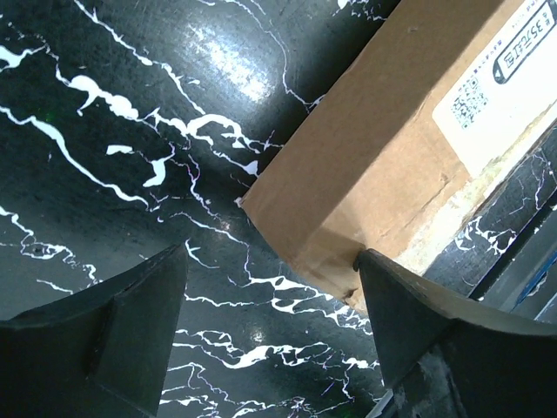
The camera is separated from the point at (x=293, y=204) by 6 inches.
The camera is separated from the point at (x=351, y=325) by 11 inches.
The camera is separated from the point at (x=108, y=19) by 5 inches.
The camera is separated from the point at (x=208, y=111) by 7 inches.
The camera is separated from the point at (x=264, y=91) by 7 inches.
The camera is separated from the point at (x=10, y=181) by 6 inches.
